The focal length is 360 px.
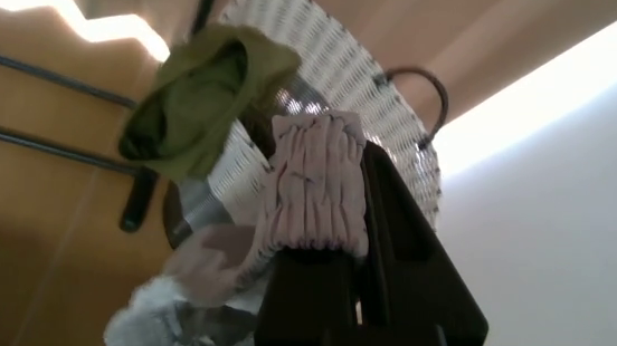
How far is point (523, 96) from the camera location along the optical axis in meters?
0.881

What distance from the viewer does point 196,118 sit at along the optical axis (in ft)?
1.295

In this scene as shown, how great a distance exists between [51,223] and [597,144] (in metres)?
1.065

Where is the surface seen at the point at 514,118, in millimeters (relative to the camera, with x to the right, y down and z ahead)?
(518, -136, 881)

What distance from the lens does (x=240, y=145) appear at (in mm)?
385

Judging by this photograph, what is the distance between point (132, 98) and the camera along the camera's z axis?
85.3cm

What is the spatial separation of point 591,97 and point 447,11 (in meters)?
0.355

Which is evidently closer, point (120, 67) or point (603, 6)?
point (603, 6)

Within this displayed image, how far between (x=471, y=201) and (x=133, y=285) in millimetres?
793

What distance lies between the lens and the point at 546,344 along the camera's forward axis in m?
0.679

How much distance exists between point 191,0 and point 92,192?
0.457m

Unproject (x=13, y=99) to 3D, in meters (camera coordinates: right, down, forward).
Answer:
(-0.593, -0.148, 0.737)

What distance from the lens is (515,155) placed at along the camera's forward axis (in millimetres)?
845

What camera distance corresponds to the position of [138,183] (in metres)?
0.776

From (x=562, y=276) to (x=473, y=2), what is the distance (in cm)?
58.1

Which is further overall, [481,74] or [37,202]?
[481,74]

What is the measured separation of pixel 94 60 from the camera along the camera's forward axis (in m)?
0.844

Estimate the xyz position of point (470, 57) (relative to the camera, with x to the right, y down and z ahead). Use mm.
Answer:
(398, -284, 866)

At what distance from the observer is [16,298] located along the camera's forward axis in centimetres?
61.9

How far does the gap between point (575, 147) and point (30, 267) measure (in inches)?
42.09

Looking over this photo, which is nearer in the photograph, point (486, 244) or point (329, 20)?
point (329, 20)
